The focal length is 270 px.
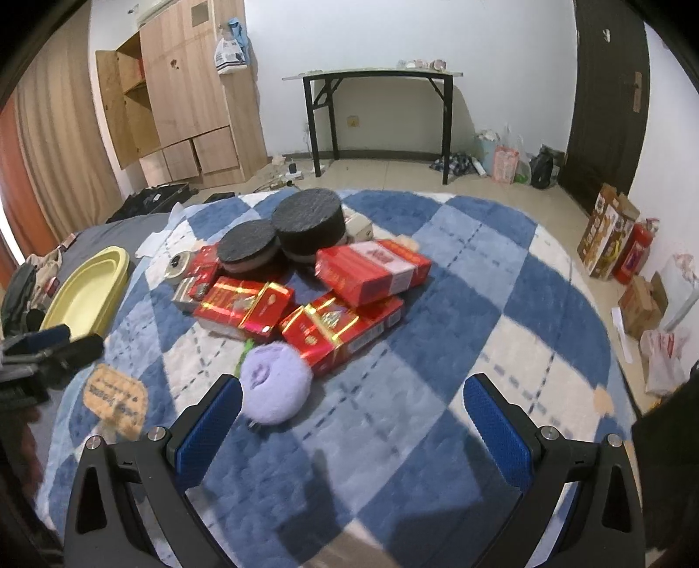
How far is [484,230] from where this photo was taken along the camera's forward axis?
294mm

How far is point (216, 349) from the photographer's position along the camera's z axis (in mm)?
244

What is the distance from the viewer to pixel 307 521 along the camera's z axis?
0.441 feet

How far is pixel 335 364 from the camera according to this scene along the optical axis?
0.205 m

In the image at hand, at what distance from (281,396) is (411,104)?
6.838ft

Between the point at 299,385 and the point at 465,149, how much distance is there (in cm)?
214.8

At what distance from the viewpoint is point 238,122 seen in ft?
5.111

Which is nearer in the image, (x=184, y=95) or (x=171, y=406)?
(x=171, y=406)

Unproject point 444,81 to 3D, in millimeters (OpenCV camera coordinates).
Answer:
(515, -1204, 1060)

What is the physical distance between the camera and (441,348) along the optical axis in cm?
20.6

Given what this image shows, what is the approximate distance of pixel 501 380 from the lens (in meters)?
0.178

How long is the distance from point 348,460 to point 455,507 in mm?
81

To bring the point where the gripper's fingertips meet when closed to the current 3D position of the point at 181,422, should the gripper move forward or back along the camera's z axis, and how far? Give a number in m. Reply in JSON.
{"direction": "back", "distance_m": 0.059}

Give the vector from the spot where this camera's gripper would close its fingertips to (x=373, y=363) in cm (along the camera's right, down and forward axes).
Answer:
(1.6, 1.3, 7.9)

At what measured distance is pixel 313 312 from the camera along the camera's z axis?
219 mm

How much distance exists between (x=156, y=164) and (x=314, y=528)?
8.610ft

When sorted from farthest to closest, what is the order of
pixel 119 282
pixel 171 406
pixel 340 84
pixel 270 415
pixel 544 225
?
pixel 340 84
pixel 544 225
pixel 119 282
pixel 171 406
pixel 270 415

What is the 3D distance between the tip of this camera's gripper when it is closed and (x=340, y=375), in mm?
80

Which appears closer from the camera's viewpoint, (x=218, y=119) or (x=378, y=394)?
(x=378, y=394)

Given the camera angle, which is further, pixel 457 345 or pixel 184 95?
pixel 184 95

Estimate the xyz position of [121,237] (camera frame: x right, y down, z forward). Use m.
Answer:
(-0.597, -0.165, 0.503)

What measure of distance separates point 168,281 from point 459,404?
1.134 feet

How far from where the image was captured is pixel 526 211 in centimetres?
132.3

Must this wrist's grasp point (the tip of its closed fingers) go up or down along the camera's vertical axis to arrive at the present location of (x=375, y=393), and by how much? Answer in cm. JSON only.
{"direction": "down", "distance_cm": 3.2}

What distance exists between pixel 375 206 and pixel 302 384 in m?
0.268

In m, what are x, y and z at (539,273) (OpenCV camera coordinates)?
(0.200, -0.028, 0.237)

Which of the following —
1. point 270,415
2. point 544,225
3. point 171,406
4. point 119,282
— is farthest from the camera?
point 544,225
